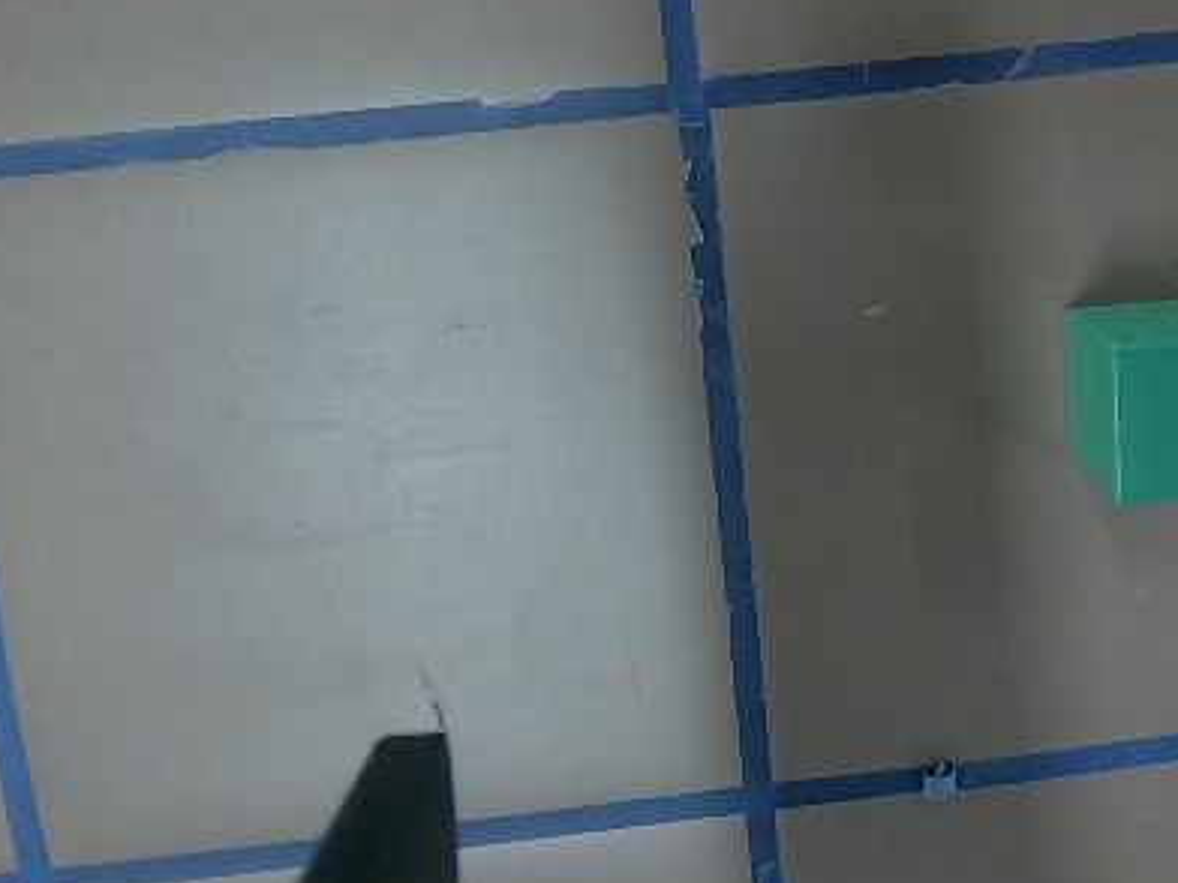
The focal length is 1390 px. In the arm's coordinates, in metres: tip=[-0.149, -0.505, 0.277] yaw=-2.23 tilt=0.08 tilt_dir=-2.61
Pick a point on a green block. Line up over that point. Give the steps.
Green block: pixel (1167, 379)
Spot straight below the gripper: (739, 314)
Gap right in the image ≈ 0.121 m
Gap up in the image ≈ -0.014 m
Image right, in the arm's axes = (cos(yaw), sin(yaw)) = (cos(-2.23), sin(-2.23)) = (-0.612, -0.790)
Image up, in the arm's axes = (-sin(yaw), cos(yaw)) = (0.790, -0.612)
Move = gap right * image right + gap up * image up = 0.121 * (-0.612, -0.790) + (-0.014) * (0.790, -0.612) = (-0.085, -0.087) m
New position = tip + move = (-0.149, -0.505) + (-0.085, -0.087) = (-0.234, -0.592) m
Distance to move = sqrt((-0.085)^2 + (-0.087)^2) = 0.122 m
Lined up before the move (within 0.02 m)? 0.122 >= 0.02, so no
